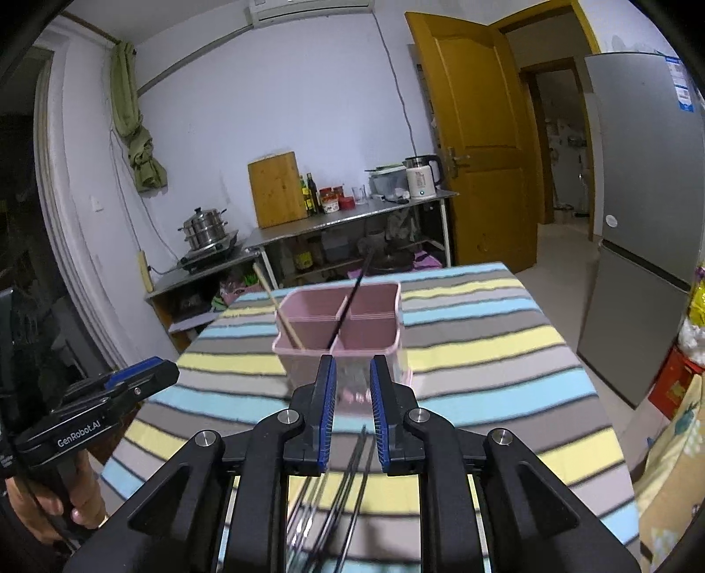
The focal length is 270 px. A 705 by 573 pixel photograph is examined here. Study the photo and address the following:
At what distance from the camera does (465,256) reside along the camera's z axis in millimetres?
1658

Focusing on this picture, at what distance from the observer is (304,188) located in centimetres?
158.0

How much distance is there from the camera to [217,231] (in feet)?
4.407

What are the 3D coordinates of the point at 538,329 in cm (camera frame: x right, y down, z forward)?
(29.4, 5.3, 35.0)

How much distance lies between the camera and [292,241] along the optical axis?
159.3 centimetres

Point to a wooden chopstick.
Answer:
(278,304)

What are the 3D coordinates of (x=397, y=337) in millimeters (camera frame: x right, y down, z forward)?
(47, 43, 274)

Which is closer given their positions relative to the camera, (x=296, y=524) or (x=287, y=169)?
(x=296, y=524)

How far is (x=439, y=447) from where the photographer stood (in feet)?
0.210

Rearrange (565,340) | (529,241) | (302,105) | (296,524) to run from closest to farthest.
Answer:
1. (296,524)
2. (565,340)
3. (302,105)
4. (529,241)

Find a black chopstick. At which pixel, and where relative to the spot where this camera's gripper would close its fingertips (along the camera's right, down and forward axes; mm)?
[347,304], offset (-4, -27, 166)

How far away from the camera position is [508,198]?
155.6 cm

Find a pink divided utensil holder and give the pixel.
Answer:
(344,348)

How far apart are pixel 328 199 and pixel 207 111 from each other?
1042 mm

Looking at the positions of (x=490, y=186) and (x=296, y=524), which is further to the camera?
(x=490, y=186)

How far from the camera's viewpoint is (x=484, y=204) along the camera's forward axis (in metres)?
1.536

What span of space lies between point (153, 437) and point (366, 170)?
5.737ft

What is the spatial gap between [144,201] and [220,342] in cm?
148.8

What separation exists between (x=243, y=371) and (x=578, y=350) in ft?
4.954

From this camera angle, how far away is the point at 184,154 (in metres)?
1.352
